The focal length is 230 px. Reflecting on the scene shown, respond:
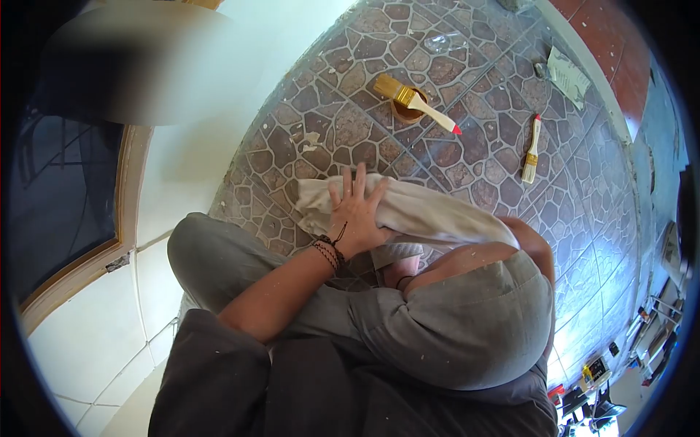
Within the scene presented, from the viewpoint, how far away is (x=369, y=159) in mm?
456

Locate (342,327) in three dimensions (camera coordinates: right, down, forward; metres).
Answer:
(-0.014, 0.156, 0.303)

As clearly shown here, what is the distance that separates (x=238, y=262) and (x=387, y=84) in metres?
0.350

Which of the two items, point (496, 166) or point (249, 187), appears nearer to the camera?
point (496, 166)

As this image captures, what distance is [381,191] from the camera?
0.382 metres

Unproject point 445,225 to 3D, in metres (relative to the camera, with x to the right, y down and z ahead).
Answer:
(0.147, 0.007, 0.330)

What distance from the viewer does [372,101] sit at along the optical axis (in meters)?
0.410

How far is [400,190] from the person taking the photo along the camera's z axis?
1.292 ft

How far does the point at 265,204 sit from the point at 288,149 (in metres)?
0.154

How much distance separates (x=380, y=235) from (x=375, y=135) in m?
0.210

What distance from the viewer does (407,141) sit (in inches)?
16.71

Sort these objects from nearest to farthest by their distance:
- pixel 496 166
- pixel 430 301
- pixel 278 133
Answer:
pixel 430 301 → pixel 496 166 → pixel 278 133

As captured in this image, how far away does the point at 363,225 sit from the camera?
357mm

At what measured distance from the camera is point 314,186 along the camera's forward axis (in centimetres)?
46.3

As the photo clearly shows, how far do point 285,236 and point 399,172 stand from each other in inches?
12.73

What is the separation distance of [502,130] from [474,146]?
0.080 metres

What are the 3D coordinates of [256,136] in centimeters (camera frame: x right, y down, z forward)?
(-23.0, -20.5, 48.0)

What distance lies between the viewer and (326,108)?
0.431 m

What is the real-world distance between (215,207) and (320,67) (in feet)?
1.555

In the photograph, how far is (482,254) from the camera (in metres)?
0.152

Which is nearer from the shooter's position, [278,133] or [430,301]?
[430,301]

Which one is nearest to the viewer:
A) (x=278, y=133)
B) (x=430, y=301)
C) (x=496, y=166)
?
(x=430, y=301)
